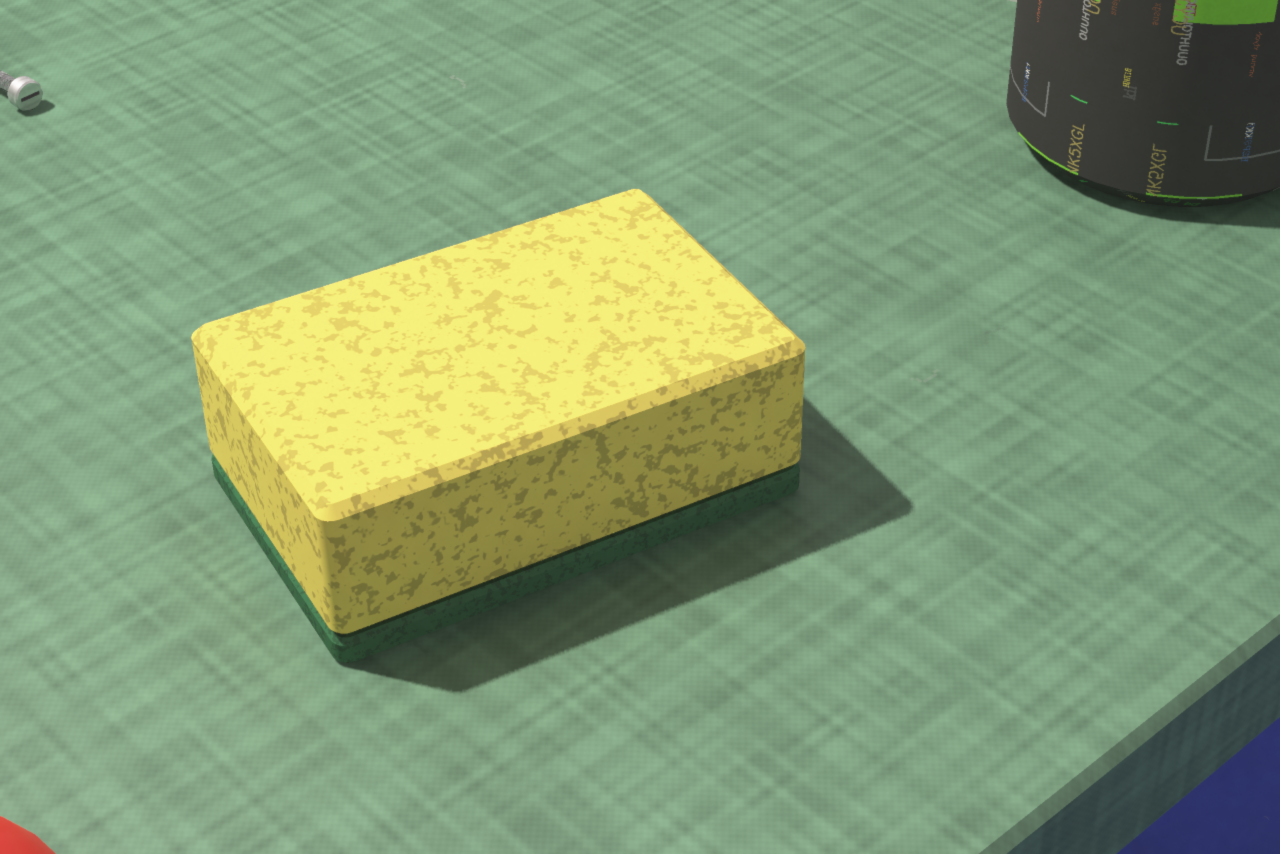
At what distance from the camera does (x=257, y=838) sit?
362mm

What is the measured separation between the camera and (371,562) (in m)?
0.38

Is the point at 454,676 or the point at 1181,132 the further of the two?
the point at 1181,132

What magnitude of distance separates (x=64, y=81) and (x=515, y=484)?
0.22 meters

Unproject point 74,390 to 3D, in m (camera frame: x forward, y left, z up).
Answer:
(0.454, 0.113, 0.007)

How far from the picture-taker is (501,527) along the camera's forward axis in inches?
15.41

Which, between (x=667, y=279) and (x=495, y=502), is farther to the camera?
(x=667, y=279)

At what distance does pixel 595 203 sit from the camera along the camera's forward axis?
0.44 meters

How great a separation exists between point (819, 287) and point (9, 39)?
0.734 feet

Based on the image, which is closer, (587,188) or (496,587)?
(496,587)

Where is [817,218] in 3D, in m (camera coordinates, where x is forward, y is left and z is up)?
(0.500, -0.039, 0.046)

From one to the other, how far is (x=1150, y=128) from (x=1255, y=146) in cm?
2.3

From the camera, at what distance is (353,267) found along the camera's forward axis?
48.7cm

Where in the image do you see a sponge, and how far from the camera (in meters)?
[497,418], 0.389 meters

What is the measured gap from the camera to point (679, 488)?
0.41 metres

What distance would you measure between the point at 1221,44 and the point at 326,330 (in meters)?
0.20

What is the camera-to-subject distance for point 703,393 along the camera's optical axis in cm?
39.8

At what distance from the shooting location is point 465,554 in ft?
1.28
